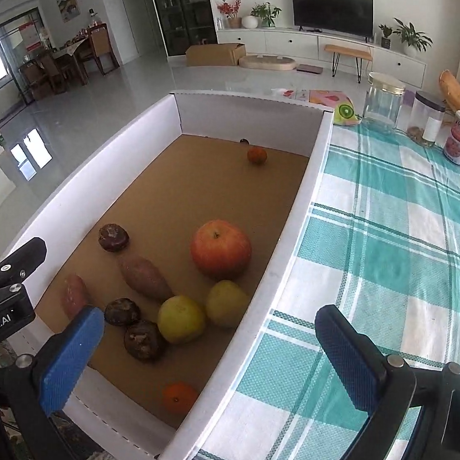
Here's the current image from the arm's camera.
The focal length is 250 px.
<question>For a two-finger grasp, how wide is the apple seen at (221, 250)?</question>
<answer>Around 0.07 m across.</answer>
